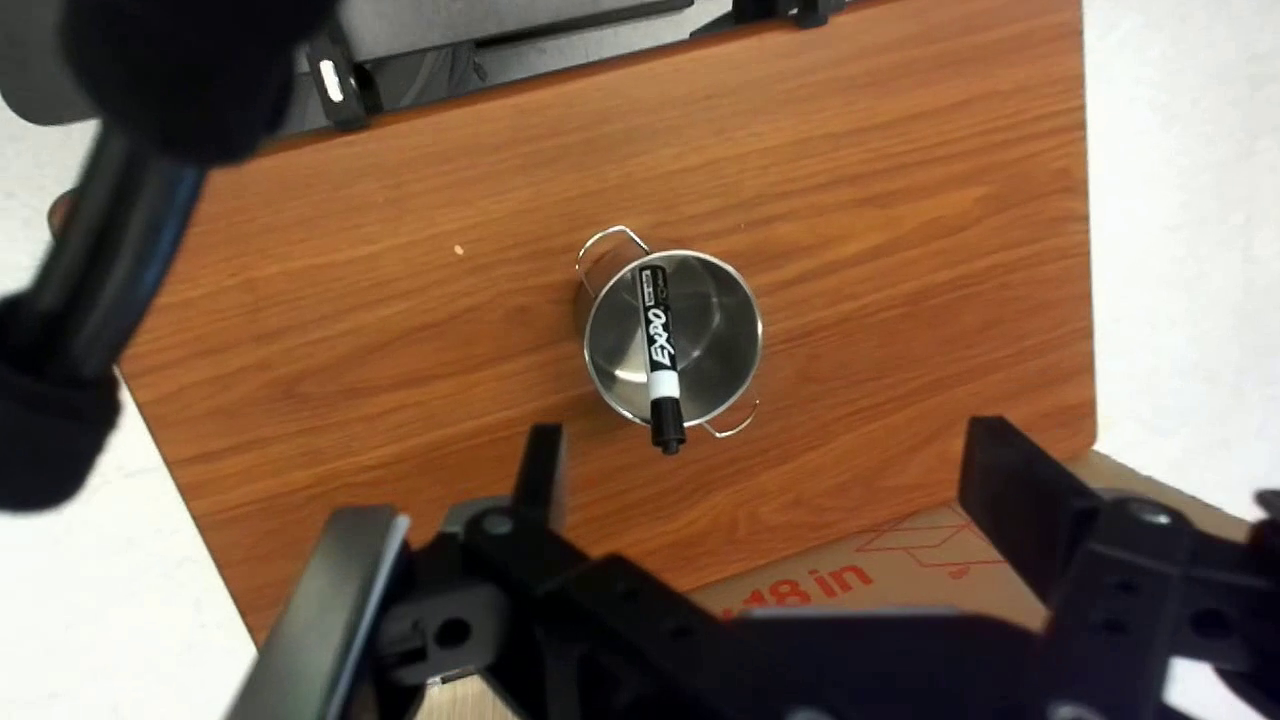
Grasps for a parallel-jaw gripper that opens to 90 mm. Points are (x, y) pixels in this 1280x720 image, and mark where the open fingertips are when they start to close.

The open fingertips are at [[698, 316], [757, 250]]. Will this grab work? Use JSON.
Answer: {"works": true}

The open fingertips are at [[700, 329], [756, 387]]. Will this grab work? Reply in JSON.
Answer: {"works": true}

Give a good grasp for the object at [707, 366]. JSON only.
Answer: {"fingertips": [[694, 332], [757, 398]]}

